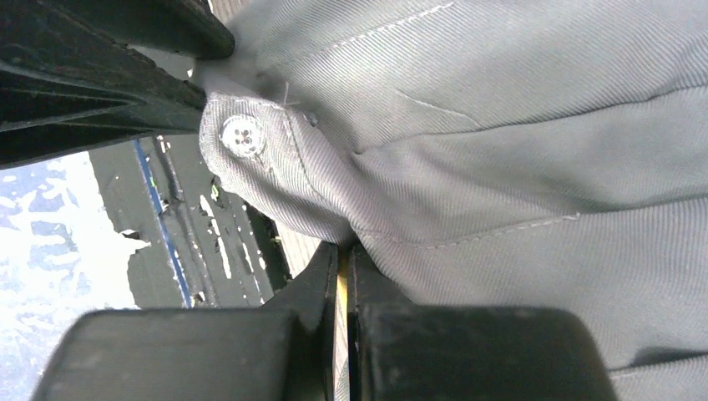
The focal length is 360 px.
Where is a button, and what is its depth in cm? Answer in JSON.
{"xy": [242, 137], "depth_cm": 12.1}
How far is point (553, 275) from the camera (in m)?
0.111
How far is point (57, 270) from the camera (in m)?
0.256
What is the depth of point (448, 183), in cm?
11.0
